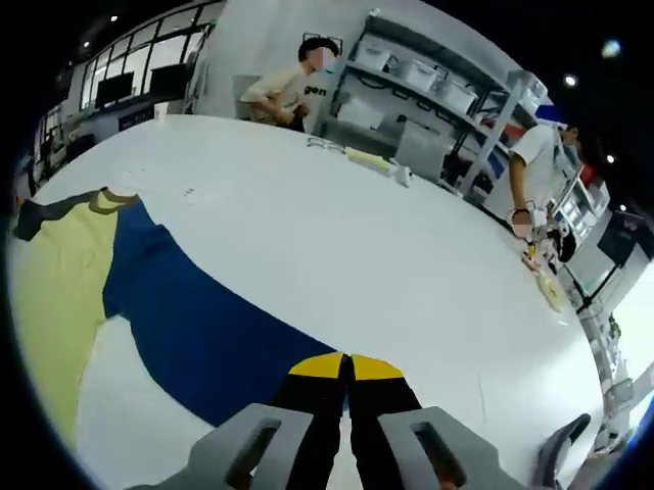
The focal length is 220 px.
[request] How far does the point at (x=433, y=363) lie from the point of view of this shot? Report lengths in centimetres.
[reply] 22.4 cm.
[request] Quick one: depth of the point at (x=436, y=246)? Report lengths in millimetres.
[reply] Depth: 429 mm.
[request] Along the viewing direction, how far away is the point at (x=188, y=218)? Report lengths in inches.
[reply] 10.1 in or so.
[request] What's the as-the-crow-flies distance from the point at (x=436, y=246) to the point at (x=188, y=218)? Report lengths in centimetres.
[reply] Just about 46.3 cm.
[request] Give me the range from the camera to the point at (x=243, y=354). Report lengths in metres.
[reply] About 0.168 m from the camera.
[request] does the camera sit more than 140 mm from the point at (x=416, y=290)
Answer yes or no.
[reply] yes
